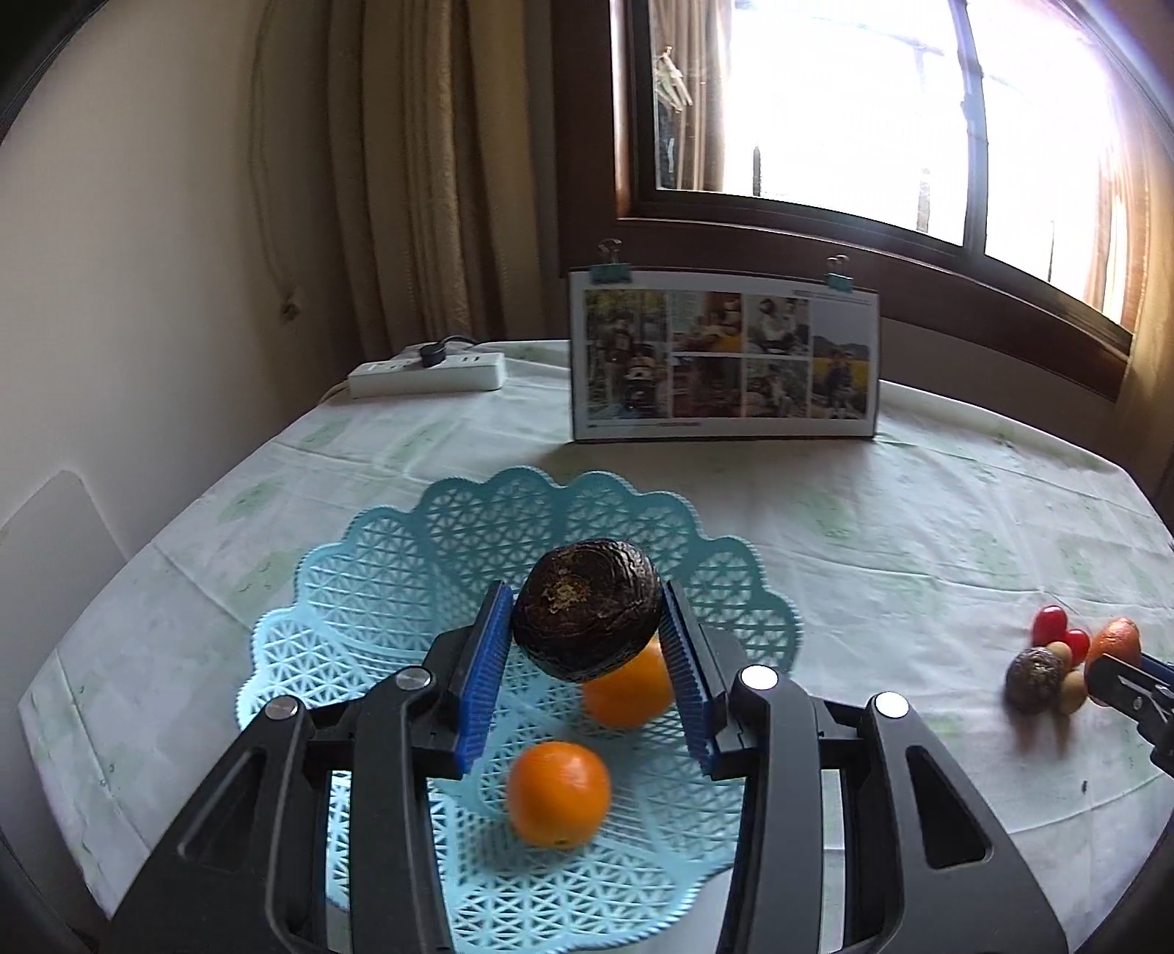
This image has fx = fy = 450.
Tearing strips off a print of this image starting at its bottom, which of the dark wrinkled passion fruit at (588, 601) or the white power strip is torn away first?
The dark wrinkled passion fruit.

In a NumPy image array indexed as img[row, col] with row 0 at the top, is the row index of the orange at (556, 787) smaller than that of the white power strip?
No.

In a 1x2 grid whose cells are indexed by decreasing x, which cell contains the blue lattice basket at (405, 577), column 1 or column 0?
Column 1.

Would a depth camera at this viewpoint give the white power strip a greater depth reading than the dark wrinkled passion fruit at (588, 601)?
Yes.

